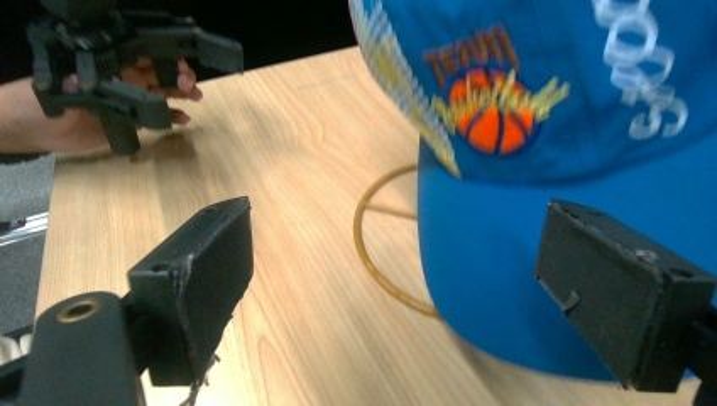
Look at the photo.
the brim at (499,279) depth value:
15.2 cm
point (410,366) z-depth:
20.8 cm
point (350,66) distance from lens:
49.7 cm
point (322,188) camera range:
31.8 cm
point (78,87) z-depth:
22.7 cm
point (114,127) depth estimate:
31.5 cm
